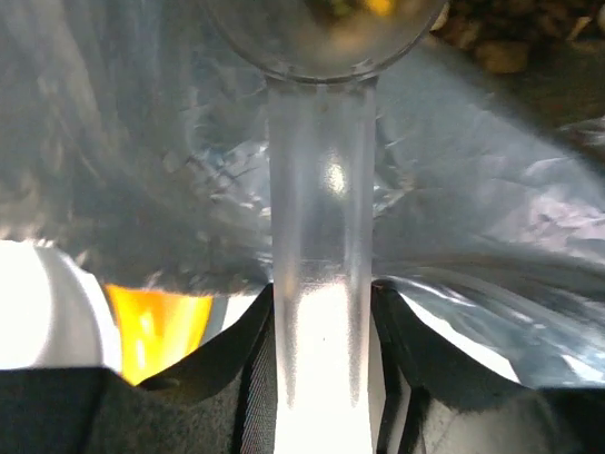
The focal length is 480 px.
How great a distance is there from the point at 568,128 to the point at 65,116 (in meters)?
0.154

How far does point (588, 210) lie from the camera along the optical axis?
151 millimetres

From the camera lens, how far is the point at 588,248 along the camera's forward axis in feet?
0.503

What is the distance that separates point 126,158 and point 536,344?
148 mm

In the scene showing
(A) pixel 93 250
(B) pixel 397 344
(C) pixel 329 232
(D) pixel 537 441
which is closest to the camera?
(D) pixel 537 441

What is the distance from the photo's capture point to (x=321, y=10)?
0.092 metres

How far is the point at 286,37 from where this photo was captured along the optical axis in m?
0.095

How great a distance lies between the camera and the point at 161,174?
0.509 feet

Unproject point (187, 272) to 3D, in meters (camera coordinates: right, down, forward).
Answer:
(-0.039, 0.016, 0.168)

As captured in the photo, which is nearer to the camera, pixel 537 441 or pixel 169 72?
pixel 537 441

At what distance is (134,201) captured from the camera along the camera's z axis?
0.524 ft

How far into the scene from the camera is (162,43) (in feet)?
0.462

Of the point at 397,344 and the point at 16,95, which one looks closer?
the point at 397,344

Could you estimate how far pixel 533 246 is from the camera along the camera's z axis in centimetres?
15.7

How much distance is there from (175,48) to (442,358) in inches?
4.42

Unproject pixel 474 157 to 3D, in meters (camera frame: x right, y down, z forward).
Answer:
(0.055, -0.022, 0.150)

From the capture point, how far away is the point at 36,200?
153 mm

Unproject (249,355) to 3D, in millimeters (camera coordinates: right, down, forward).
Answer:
(-10, 24, 89)

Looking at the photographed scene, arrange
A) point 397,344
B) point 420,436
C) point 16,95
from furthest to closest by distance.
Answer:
point 16,95 → point 397,344 → point 420,436

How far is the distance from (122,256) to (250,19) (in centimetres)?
10.2

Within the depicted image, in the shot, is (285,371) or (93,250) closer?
(285,371)

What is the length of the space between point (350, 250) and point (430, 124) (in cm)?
5.6

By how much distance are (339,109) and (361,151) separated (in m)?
0.011
